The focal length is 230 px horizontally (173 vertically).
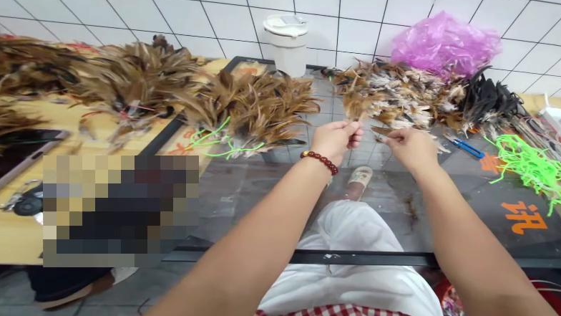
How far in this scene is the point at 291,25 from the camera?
44.8 cm

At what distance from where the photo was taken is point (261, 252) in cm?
26.1

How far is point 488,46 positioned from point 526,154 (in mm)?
342

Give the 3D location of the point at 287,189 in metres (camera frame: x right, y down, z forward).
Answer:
(0.011, 0.051, 0.299)

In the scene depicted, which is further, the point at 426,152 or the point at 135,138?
the point at 135,138

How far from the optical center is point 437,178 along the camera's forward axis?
0.27 m

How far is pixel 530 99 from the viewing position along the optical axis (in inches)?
18.56

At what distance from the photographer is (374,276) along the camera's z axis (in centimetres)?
42.5

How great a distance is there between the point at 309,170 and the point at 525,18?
2.099 feet

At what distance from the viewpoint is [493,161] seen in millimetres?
344

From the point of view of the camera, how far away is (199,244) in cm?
34.8

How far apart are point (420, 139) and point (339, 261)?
253mm

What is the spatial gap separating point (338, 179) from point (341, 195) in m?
0.12

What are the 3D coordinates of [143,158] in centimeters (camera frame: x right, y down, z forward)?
(-20.9, -0.2, 47.3)

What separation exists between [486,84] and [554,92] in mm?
339

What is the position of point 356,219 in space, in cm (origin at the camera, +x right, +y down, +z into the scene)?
(19.7, 21.6, 59.0)

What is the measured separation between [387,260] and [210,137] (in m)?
0.38

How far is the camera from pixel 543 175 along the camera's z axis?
282 mm

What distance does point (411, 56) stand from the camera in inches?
16.14
